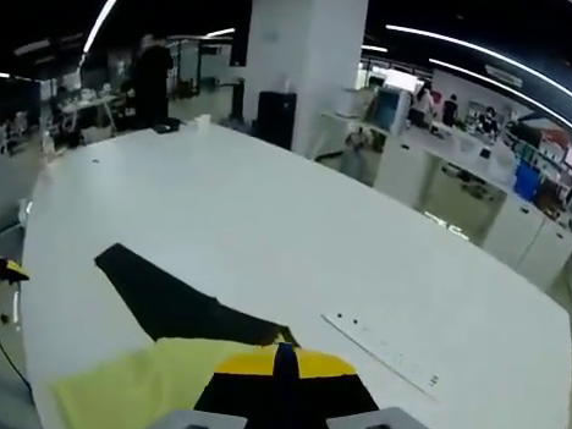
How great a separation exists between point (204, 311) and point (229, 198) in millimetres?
426

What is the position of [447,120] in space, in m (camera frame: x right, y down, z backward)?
(3.833, -2.331, -5.021)

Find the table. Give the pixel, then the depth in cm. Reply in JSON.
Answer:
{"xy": [304, 246], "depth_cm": 63.6}

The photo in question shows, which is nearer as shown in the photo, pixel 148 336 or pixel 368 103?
pixel 148 336

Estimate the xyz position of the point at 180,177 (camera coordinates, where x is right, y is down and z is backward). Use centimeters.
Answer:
(-39.0, -14.1, -89.8)

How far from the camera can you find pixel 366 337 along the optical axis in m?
0.422

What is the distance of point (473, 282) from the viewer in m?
0.561

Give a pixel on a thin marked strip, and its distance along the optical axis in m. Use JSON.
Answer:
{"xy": [385, 351], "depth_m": 0.397}

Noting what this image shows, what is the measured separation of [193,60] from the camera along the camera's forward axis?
17.475 feet

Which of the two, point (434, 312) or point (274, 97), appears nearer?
point (434, 312)

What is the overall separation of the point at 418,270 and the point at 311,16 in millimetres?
2742

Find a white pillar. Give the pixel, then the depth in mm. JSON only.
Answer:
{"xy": [304, 51], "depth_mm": 2378}

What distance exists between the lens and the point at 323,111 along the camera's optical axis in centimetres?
270.4

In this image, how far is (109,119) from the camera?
4.316m

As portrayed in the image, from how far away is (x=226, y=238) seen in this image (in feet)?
2.058

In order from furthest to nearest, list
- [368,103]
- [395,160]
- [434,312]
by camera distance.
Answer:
1. [368,103]
2. [395,160]
3. [434,312]

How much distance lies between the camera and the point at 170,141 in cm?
127.2

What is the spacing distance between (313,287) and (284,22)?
9.887ft

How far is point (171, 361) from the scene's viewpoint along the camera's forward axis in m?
0.336

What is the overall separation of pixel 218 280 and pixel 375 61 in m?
7.124
